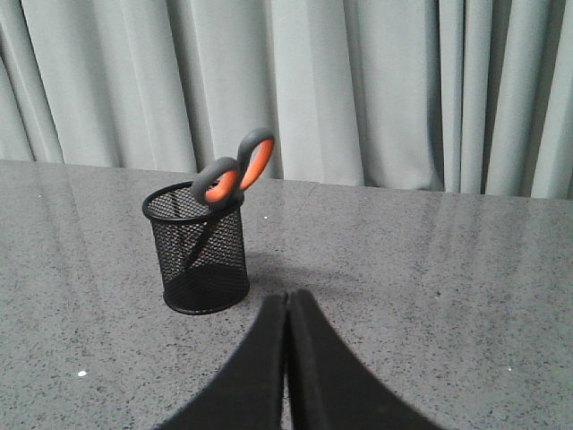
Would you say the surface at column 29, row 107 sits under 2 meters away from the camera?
yes
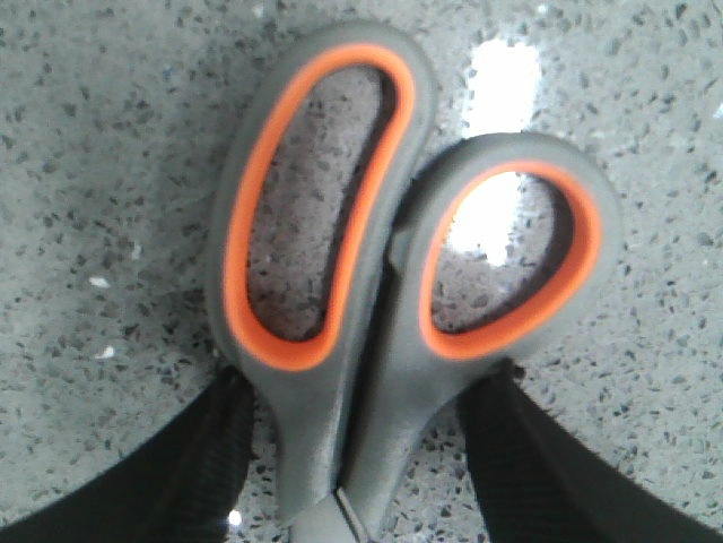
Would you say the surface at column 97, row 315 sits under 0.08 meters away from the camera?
no
